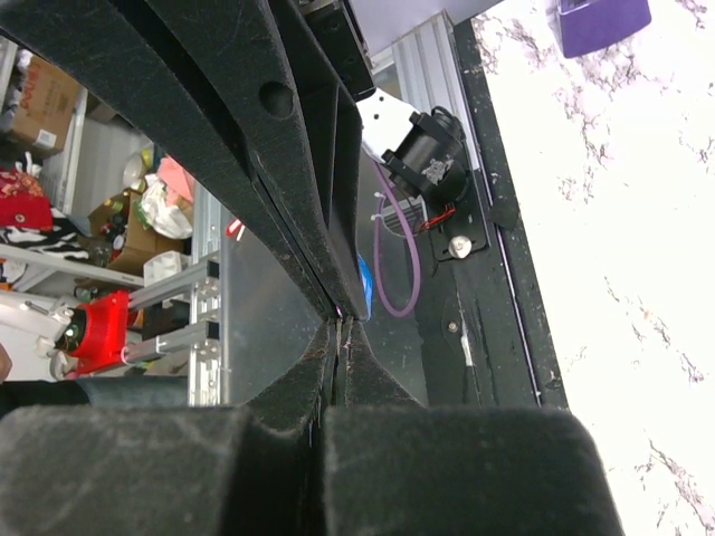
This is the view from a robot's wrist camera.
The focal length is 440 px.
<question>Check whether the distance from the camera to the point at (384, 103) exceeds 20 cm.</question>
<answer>yes</answer>
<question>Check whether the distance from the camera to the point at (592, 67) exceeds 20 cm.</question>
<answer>yes</answer>
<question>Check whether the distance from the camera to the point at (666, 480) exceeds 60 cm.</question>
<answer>no</answer>
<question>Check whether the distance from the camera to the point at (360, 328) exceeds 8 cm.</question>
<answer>yes</answer>
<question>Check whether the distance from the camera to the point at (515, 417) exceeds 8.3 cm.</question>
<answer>no</answer>
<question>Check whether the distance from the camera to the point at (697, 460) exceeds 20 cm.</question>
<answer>yes</answer>
